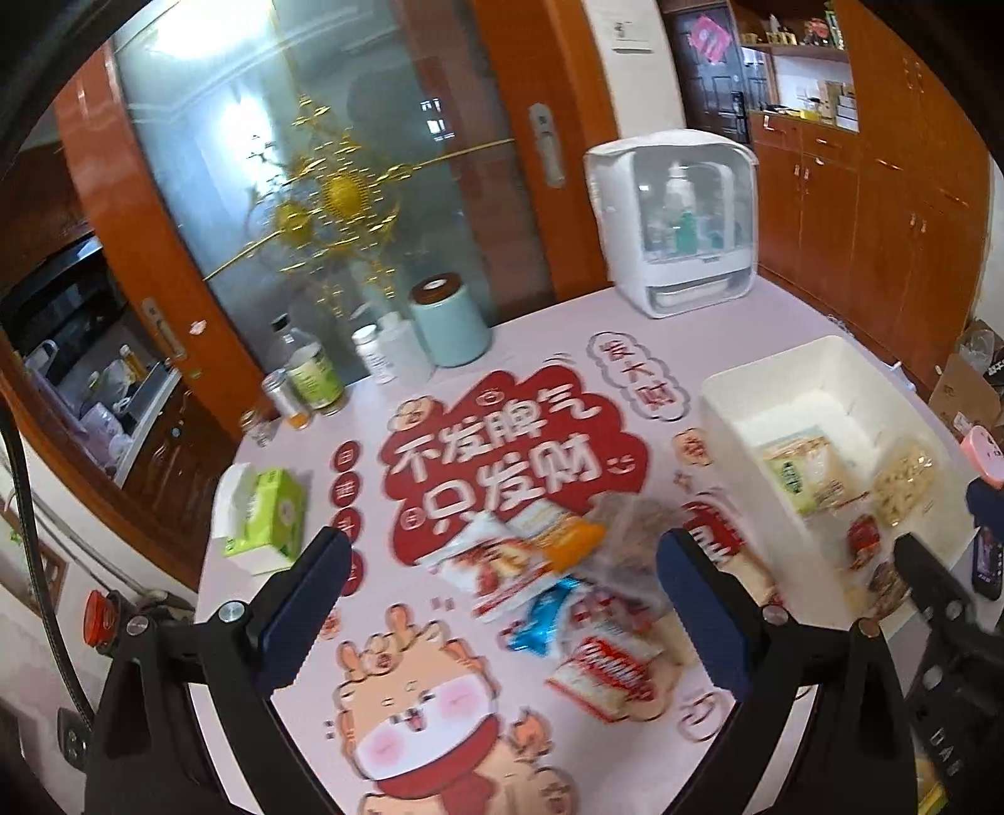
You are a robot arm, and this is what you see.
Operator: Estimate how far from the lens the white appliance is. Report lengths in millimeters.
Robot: It's 506mm away.
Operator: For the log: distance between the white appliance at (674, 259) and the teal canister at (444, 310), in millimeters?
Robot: 365mm or so.
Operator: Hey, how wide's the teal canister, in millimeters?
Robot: Around 98mm across.
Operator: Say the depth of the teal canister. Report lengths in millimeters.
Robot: Somewhere near 571mm.
